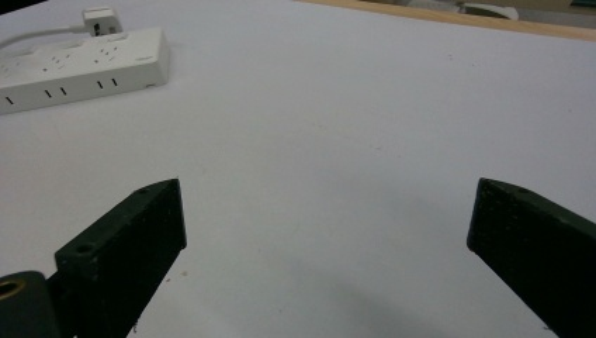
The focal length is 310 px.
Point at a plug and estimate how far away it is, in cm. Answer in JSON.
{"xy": [100, 17], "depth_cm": 34.6}
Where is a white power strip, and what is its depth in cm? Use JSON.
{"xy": [61, 73], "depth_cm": 26.5}
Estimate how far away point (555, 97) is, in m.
0.233
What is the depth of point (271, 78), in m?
0.283
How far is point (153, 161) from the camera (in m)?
0.212
